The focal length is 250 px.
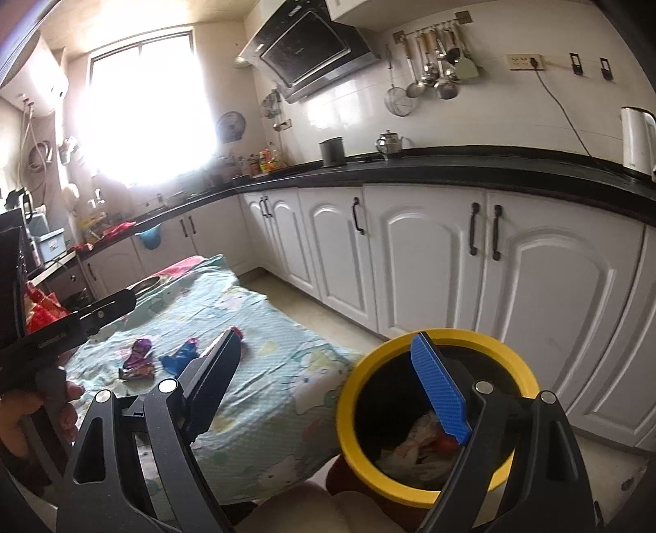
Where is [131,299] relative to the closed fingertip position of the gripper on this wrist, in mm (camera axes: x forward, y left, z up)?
(26, 156, 12)

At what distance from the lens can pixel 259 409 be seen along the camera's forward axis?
24.8 centimetres

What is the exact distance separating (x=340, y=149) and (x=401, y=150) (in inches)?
13.30

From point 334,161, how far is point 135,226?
4.365ft

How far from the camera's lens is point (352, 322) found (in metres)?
1.23

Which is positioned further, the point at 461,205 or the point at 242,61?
the point at 242,61

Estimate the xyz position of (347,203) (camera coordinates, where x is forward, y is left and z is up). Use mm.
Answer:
(837, -73, 225)

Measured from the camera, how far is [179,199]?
179.0 centimetres

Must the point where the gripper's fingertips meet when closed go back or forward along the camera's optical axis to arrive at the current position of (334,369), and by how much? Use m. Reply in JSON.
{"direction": "forward", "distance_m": 0.176}

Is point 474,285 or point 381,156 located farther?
point 381,156

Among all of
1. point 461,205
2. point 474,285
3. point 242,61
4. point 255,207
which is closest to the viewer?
point 461,205

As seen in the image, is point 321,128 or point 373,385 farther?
point 321,128

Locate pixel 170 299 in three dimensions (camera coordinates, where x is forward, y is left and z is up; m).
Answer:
(0.533, 0.385, -0.075)

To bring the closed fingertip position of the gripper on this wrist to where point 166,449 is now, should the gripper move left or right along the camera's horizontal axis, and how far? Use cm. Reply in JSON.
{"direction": "left", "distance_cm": 4.4}

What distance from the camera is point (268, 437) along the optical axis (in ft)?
0.74

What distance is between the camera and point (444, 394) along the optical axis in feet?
0.25

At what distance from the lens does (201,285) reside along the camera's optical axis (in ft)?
1.90

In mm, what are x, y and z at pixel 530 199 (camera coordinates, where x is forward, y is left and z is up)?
(365, -409, 139)

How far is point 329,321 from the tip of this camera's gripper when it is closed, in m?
1.17

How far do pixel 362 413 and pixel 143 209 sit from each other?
2269mm

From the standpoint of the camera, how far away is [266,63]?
4.340 ft

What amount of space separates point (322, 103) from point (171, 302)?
154.6cm

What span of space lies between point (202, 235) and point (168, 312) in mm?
1263

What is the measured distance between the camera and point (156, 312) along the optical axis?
494mm

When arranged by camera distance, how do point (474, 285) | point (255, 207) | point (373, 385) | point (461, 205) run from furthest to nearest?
point (255, 207) → point (474, 285) → point (461, 205) → point (373, 385)

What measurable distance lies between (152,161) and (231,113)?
2.794 ft

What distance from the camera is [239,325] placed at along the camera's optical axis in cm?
40.9
